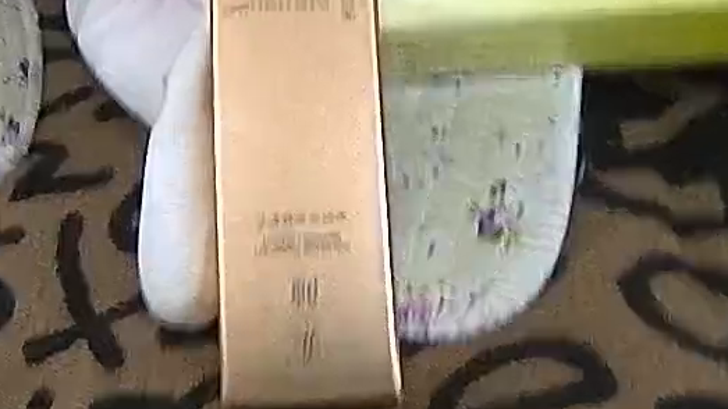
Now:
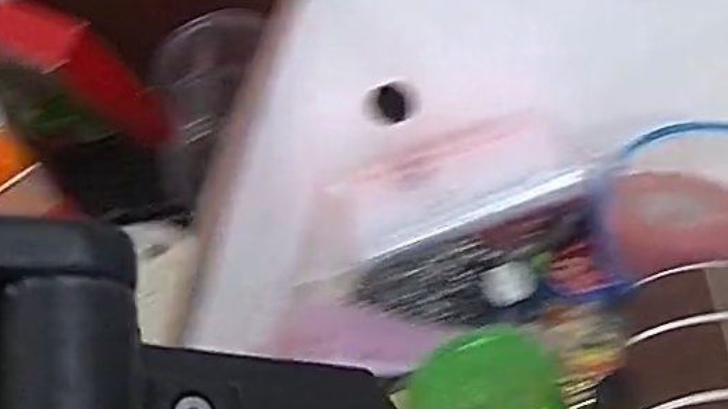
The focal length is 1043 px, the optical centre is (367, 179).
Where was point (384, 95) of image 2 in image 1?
out of view
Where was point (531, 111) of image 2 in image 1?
out of view
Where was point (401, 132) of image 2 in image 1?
out of view
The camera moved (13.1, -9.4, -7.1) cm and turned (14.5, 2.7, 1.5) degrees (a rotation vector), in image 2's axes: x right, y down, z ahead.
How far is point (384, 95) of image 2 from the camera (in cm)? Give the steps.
In image 1: out of view, so can't triangulate
Depth ≈ 49.0 cm
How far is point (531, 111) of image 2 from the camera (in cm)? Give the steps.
In image 1: out of view, so can't triangulate
Depth ≈ 48.8 cm
